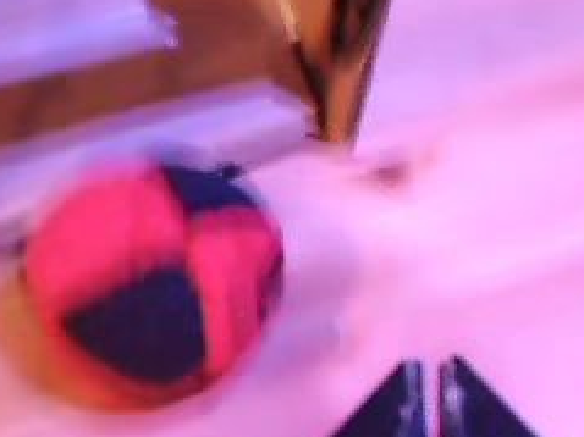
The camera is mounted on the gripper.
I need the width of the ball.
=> Approx. 5.5 centimeters.
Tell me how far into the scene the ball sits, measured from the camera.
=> Approx. 23.9 centimeters.
